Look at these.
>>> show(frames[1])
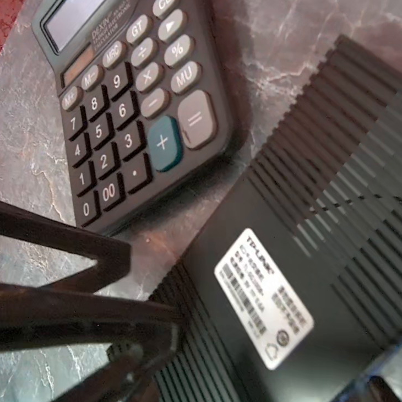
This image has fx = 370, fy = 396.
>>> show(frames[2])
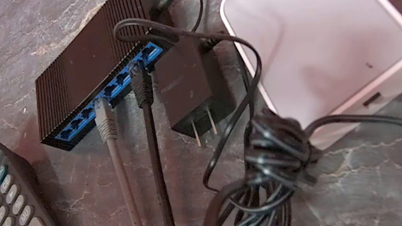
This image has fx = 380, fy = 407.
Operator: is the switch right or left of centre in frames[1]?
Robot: Right.
